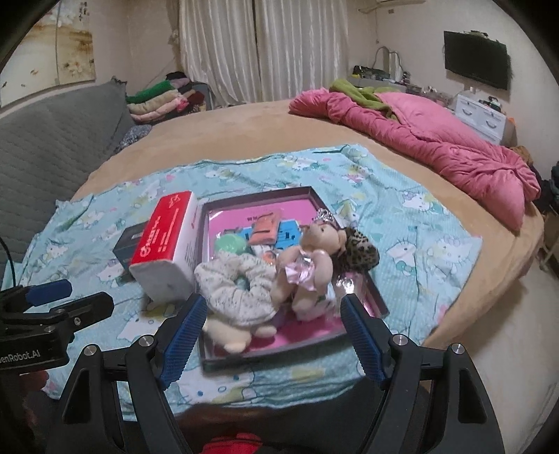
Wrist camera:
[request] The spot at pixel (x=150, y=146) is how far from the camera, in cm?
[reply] 94.5 centimeters
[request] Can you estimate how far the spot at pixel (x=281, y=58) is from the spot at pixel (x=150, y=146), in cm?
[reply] 230.3 centimeters
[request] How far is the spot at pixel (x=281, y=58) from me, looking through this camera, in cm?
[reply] 208.1 centimeters
